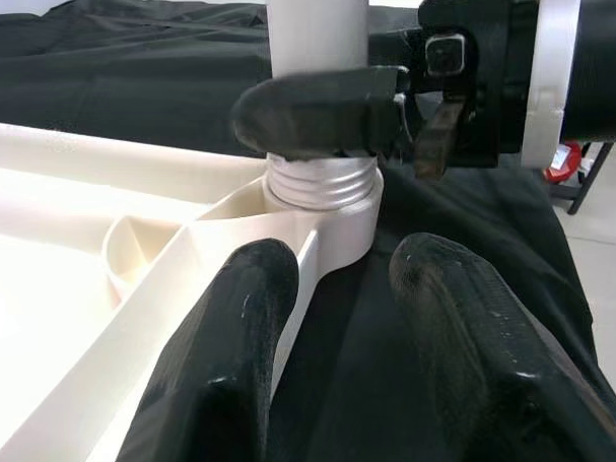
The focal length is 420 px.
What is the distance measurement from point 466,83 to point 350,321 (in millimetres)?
98

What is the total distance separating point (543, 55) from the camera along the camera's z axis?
116 mm

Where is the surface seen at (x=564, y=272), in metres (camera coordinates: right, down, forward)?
(0.123, 0.020, 0.200)

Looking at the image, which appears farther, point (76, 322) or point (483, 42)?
point (76, 322)

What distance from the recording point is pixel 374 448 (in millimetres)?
134

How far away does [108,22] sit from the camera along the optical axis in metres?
0.49

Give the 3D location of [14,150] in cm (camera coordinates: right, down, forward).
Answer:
(-16.5, -4.5, 23.6)

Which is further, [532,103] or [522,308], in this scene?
[532,103]

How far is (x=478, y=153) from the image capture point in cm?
13.8

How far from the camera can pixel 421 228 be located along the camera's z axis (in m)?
0.21

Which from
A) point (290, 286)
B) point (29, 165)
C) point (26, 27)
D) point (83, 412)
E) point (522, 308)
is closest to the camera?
point (522, 308)

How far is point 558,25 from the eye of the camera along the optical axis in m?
0.11

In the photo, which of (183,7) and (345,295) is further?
(183,7)

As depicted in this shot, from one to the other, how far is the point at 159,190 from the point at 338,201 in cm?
10.0

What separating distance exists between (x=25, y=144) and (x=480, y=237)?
251 mm

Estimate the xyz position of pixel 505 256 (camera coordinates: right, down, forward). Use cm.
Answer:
(9.6, 1.2, 20.4)

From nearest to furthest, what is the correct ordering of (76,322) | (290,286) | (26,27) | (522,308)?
(522,308) < (290,286) < (76,322) < (26,27)

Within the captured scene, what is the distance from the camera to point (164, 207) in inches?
8.12

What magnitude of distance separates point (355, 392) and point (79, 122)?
259 millimetres

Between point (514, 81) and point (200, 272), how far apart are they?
131 millimetres

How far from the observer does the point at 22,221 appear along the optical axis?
207mm

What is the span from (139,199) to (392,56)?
139mm

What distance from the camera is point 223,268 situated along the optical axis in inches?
3.30
